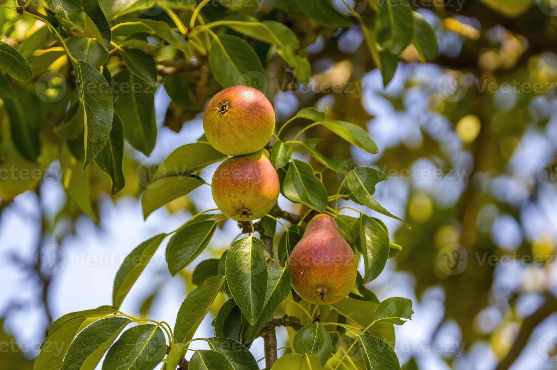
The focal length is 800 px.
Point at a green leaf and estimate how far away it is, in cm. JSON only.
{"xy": [94, 108], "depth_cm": 71.8}
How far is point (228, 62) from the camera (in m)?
0.876
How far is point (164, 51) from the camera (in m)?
0.879
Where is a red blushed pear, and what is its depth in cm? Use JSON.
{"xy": [322, 263], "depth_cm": 71.8}
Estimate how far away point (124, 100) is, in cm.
93.1
